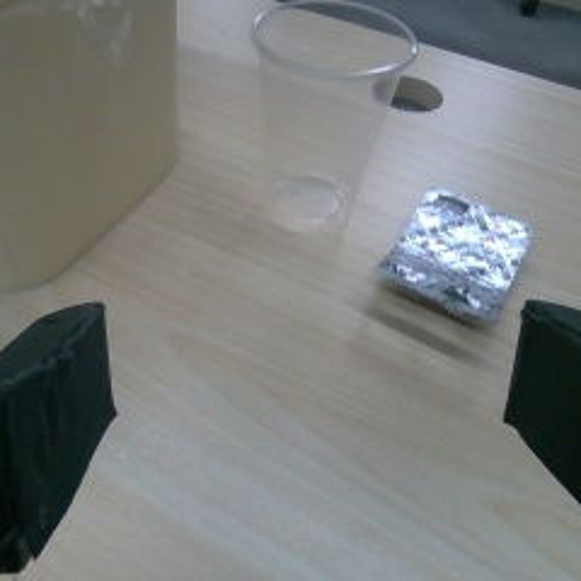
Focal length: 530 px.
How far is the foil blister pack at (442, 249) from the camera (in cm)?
25.0
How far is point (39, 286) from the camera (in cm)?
24.8
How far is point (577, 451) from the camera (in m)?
0.076
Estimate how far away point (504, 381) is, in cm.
23.1
